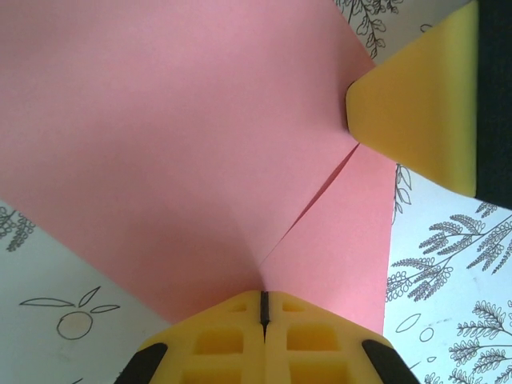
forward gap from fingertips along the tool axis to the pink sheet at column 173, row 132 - 0.9 centimetres
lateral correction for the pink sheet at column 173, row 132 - left
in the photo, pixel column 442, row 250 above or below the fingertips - above
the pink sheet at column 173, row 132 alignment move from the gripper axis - 2.4 centimetres left / 5.1 centimetres up
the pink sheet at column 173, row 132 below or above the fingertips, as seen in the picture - above
